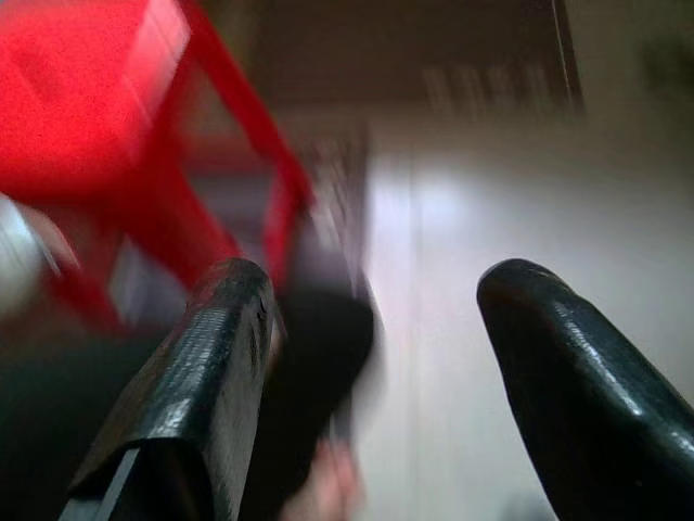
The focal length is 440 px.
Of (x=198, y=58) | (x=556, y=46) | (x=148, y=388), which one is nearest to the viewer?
(x=148, y=388)

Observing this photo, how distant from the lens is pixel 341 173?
0.948 meters

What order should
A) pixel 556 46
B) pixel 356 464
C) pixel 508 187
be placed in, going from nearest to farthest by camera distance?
pixel 356 464
pixel 508 187
pixel 556 46

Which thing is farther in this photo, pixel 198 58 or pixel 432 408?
pixel 432 408

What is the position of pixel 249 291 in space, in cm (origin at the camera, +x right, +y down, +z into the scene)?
(-2.0, 0.6, 8.4)

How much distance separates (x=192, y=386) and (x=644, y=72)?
3.903 feet

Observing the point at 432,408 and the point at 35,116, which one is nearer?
the point at 35,116

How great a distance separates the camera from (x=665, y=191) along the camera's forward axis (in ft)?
2.733

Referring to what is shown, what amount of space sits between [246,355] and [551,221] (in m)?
0.863

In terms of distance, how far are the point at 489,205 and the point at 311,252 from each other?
0.363 m

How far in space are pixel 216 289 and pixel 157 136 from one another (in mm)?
446

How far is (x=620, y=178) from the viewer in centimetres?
85.2

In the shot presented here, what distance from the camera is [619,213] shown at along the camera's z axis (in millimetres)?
829

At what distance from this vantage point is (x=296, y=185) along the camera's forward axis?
80.9 centimetres

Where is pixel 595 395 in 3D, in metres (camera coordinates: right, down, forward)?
(0.034, 0.019, 0.060)

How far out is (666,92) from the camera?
920 millimetres

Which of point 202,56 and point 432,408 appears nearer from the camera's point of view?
point 202,56

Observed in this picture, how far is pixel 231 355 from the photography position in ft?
0.218

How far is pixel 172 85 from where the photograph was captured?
49.5cm

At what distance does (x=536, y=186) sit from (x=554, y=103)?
0.725 ft

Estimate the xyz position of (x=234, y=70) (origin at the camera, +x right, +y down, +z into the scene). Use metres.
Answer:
(-0.161, -0.258, 0.596)

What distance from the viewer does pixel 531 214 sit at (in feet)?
2.781
